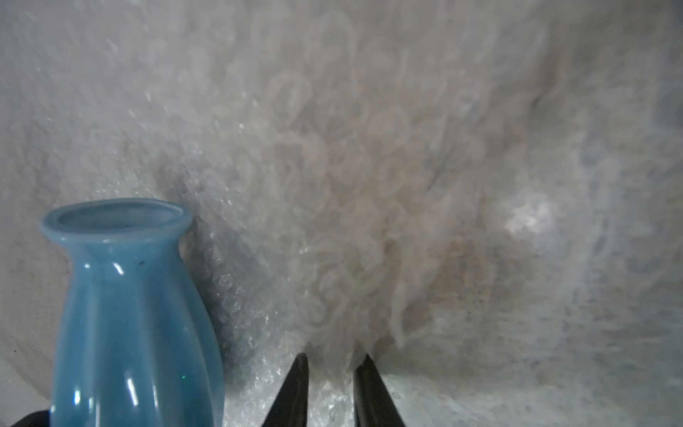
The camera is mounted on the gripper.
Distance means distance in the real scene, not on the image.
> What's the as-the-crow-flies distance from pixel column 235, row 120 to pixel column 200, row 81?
0.6 in
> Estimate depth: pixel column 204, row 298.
4.3 in
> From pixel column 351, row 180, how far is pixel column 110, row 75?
3.8 in
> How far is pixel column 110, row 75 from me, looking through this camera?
3.5 in
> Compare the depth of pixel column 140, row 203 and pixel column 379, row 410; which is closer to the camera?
Pixel column 379, row 410
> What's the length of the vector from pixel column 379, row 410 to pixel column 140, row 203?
4.0 in
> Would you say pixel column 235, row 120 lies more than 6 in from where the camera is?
No
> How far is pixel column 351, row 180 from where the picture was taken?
2.8 in
